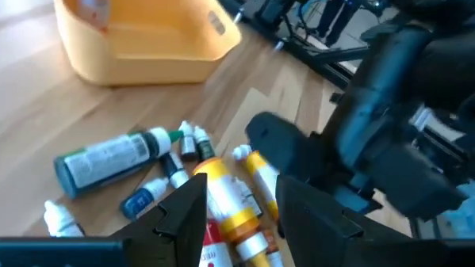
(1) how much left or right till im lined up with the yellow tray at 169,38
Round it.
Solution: left by 10 centimeters
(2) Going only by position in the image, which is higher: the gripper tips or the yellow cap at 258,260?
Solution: the gripper tips
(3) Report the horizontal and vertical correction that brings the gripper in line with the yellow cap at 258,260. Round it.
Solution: right by 2 centimeters / down by 12 centimeters
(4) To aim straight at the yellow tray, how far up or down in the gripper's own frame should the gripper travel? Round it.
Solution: up by 7 centimeters
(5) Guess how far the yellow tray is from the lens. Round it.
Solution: 41 centimeters
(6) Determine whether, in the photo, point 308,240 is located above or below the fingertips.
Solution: below
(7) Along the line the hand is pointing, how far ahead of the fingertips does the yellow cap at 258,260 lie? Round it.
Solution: 8 centimeters
